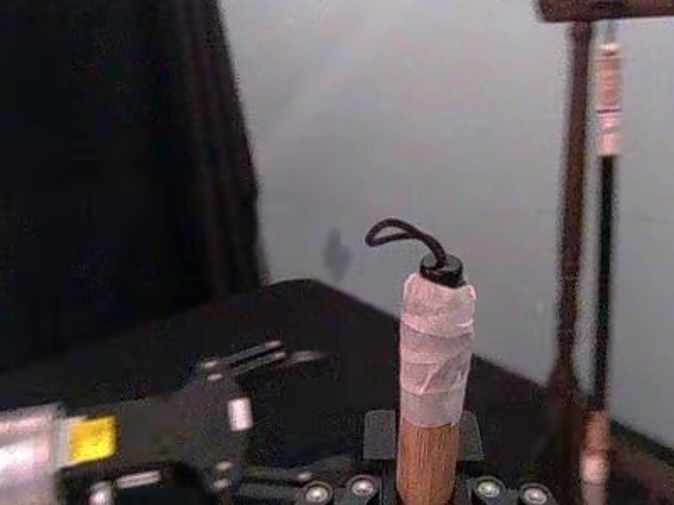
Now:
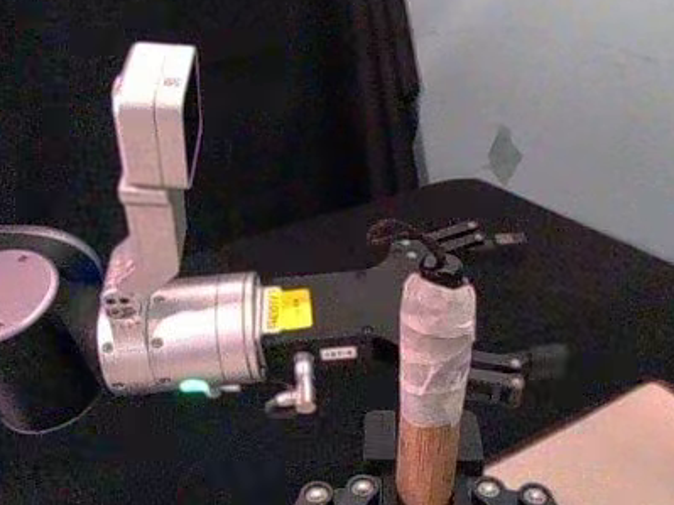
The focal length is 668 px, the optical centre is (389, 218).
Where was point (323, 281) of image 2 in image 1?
[129, 408]
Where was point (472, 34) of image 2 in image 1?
[302, 145]
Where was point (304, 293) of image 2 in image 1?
[108, 421]
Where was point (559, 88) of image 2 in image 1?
[379, 198]
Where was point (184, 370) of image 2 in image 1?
out of view
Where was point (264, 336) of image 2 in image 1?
[63, 469]
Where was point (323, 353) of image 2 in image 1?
[124, 481]
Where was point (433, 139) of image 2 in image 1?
[273, 237]
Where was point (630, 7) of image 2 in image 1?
[431, 132]
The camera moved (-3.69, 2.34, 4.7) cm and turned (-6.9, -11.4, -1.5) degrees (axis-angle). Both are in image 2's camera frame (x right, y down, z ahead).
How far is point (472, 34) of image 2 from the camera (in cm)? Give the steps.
Same point in image 1: (302, 145)
Lens distortion: small
Without the rotation = (302, 145) rotated by (6.9, 11.4, 1.5) degrees = (438, 62)
Parallax in x = 438 - 472 = -34 px
Pixels from centre = 438 - 389 = 49 px
Depth = (focal length * move right - pixels from centre * move ahead) / parallax = (668 * (-3.69) - 49 * 4.7) / (-34) = (-2464.92 - 230.3) / (-34) = -2695.22 / (-34) = 79.3 cm
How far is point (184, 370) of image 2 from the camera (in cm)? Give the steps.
Same point in image 1: out of view, so can't triangulate
Estimated depth ~ 32.1 cm
